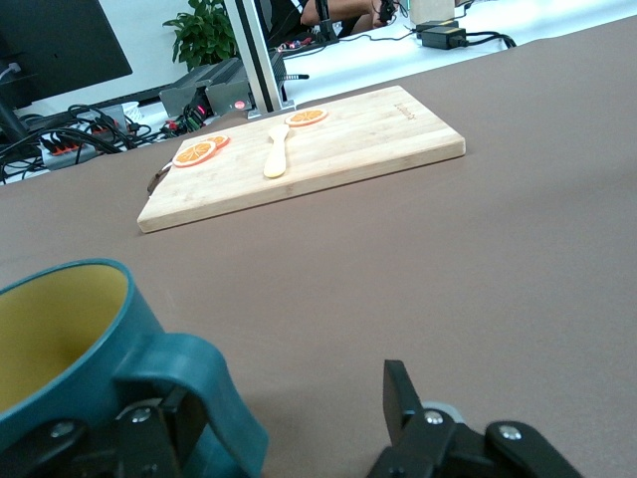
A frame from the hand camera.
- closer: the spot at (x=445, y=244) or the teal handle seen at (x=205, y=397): the teal handle seen at (x=205, y=397)
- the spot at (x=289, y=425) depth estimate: 186 millimeters
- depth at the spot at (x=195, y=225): 378 millimeters
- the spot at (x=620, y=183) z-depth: 283 millimeters
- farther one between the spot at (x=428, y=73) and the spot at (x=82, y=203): the spot at (x=428, y=73)
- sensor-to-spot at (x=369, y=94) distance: 555 millimeters
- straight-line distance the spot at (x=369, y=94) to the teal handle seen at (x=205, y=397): 519 millimeters
